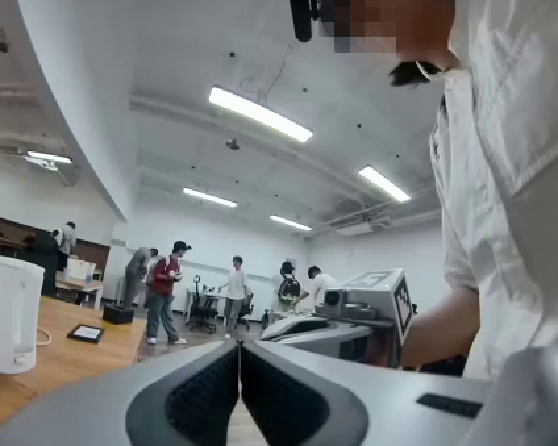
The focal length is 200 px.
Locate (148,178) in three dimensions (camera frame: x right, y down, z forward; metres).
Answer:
(-3.120, -1.188, 4.148)

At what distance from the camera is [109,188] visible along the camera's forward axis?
2.45 metres

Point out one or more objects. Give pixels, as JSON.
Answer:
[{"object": "electric kettle", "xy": [12, 315]}]

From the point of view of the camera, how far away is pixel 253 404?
0.08m

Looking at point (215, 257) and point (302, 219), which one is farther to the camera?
point (302, 219)

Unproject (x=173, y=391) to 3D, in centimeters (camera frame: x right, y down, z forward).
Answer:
(-3.3, 5.7, 4.6)

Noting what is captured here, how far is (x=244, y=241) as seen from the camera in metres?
5.46

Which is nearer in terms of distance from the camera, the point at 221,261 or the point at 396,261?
the point at 396,261

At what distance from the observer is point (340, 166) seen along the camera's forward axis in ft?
12.93

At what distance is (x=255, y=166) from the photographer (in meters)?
4.00

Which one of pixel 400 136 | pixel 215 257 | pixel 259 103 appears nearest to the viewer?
pixel 259 103

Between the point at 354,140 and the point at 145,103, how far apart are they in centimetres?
340.2

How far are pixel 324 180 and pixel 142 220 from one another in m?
4.33

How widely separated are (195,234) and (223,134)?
9.274ft

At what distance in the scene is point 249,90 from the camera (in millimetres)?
2510

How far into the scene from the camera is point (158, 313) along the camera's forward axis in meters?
2.35

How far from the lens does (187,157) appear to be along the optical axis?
372.5 cm

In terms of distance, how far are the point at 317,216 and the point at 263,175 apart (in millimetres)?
2252
